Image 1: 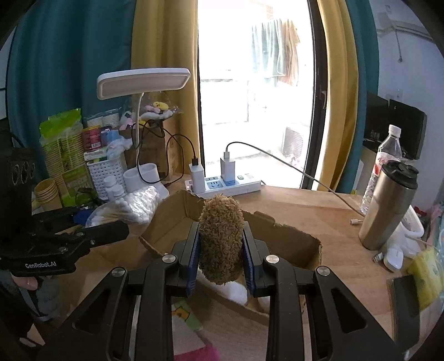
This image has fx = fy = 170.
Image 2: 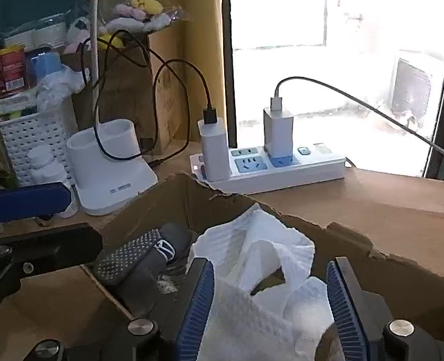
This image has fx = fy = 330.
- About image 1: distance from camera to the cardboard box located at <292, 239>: 22.4 cm
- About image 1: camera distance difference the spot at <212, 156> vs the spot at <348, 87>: 153.9 cm
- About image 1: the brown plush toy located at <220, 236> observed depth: 9.6 cm
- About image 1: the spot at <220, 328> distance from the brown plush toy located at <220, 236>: 17.0 cm
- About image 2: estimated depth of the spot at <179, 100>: 53.5 cm
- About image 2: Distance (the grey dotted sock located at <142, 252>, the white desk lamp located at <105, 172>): 19.1 cm
